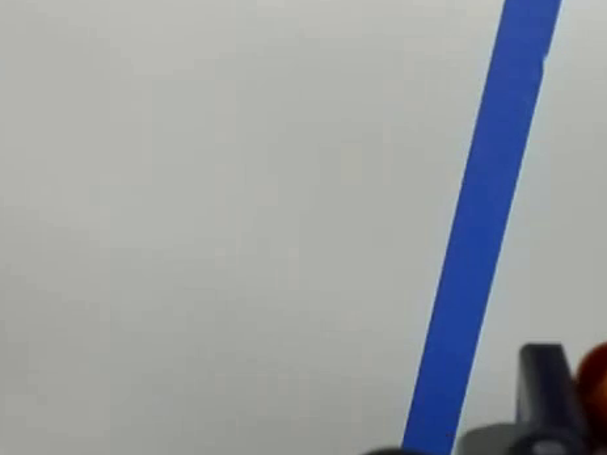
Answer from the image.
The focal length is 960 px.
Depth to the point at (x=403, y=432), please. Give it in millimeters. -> 427mm.
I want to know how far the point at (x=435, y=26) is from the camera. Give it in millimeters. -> 412mm.
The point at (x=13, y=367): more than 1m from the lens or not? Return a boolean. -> False
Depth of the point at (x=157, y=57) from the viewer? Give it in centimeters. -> 47.5cm.
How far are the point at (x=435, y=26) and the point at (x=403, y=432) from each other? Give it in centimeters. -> 17.8cm.
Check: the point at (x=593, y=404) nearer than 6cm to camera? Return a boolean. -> False
